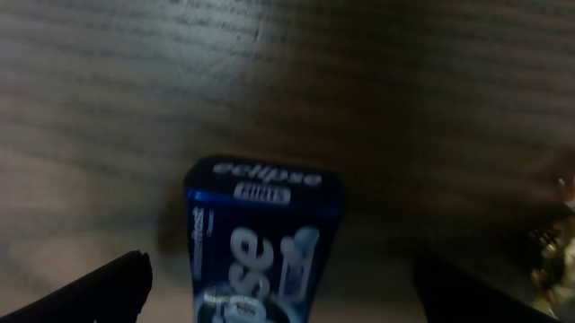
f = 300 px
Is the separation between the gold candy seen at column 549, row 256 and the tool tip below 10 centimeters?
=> Yep.
